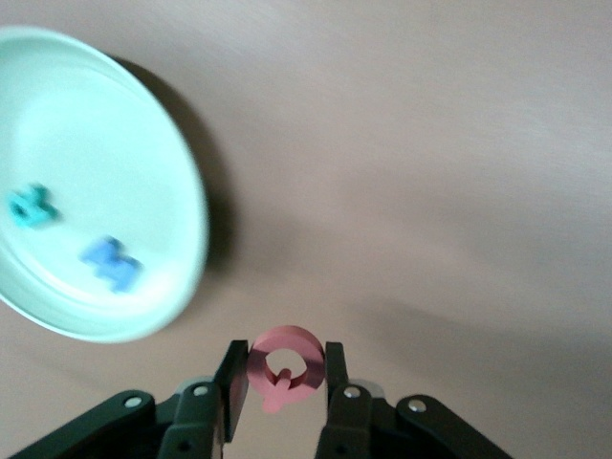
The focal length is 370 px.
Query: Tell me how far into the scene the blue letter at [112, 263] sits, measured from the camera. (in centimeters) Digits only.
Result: 25.9
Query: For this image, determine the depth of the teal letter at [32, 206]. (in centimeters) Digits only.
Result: 25.6
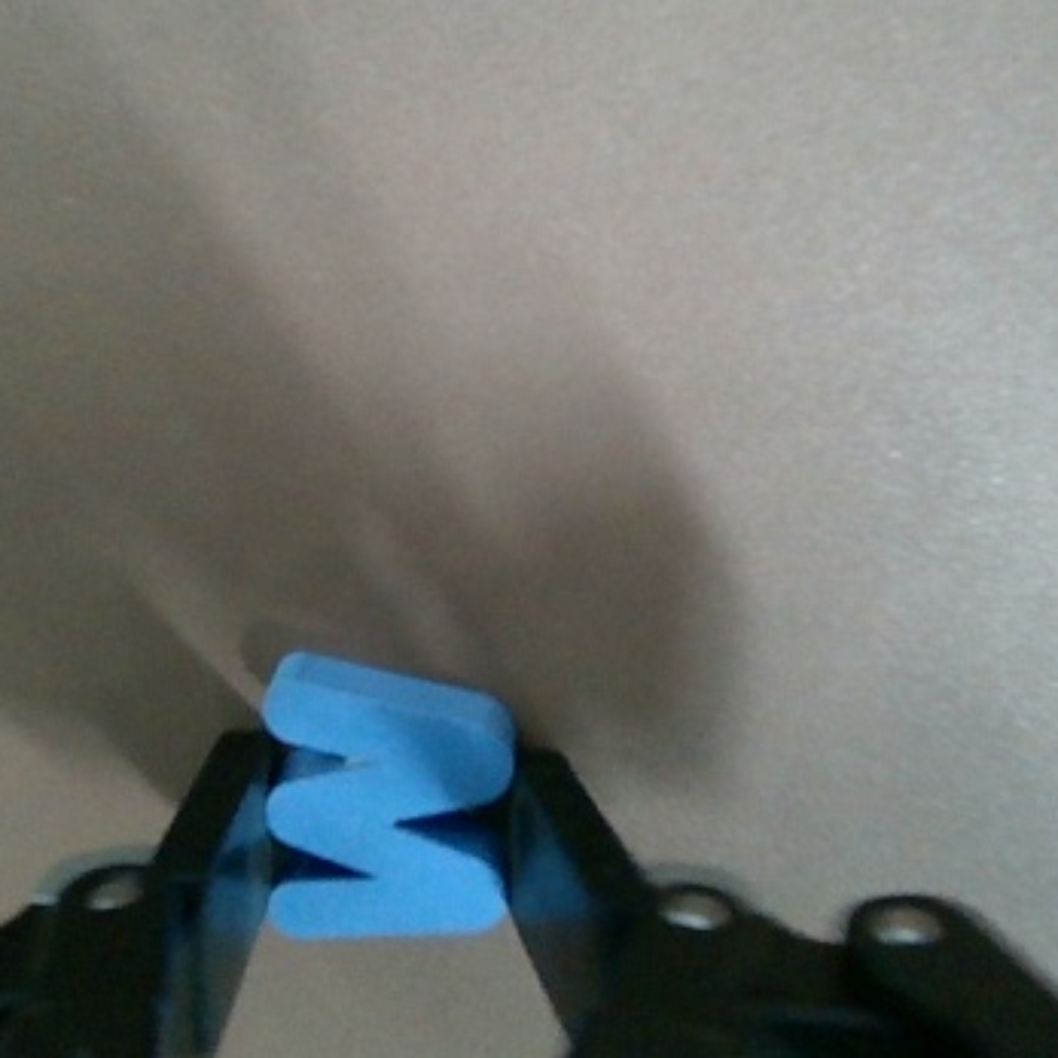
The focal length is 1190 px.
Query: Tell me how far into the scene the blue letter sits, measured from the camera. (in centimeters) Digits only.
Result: 14.9
